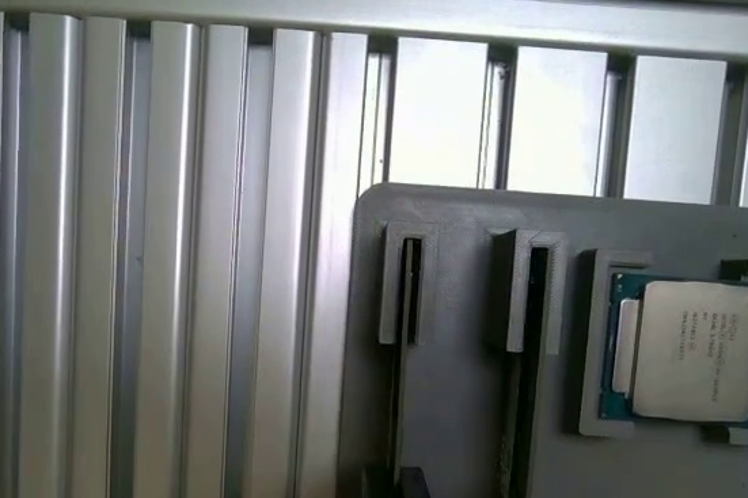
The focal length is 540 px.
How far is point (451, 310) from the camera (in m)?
0.173
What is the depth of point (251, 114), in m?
0.179
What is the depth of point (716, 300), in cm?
15.8
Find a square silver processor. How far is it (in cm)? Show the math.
Position in the image: (701, 327)
Edges: (692, 421), (706, 282)
Apparent size = √((706 − 692)² + (421 − 282)²) = 140 px
Real size ≈ 4.2 cm
Distance = focal length × real size / apparent size = 540 × 4.2 / 140 = 16.2 cm
